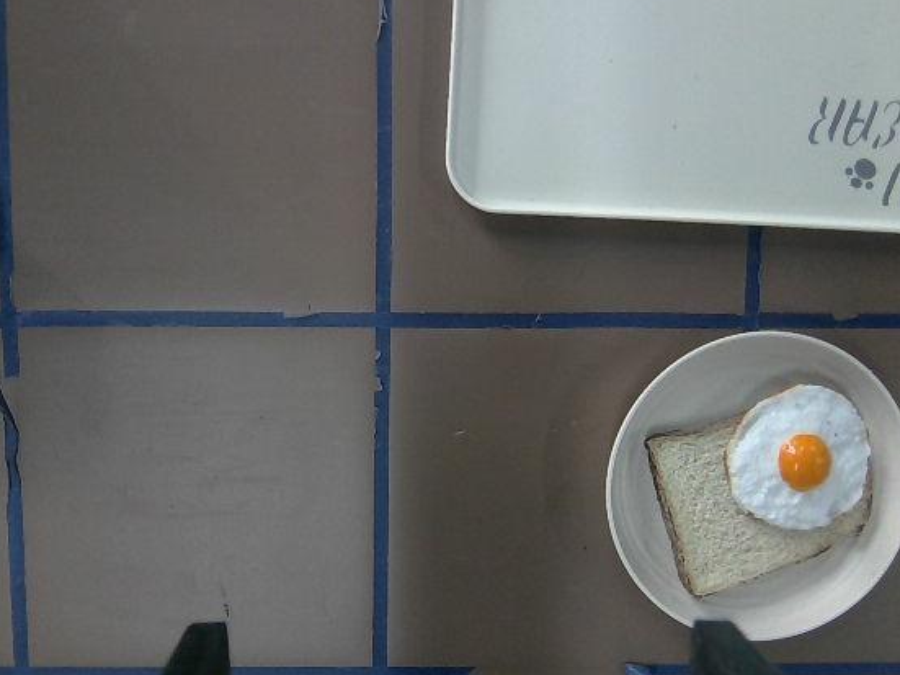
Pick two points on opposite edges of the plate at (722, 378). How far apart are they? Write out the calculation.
Physical span ≈ 19.8 cm
Opposite edges: (759, 332), (759, 639)
Span in pixels = 639 - 332 = 307 px
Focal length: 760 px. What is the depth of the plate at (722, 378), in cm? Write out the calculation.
Depth = focal length · physical span / span in pixels = 760 · 19.8 / 307 = 49.0 cm
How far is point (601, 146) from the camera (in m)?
0.481
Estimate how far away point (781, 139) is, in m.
0.484
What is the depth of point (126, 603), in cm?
50.4
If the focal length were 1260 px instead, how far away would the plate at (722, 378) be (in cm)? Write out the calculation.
Depth = focal length · physical span / span in pixels = 1260 · 19.8 / 307 = 81.3 cm
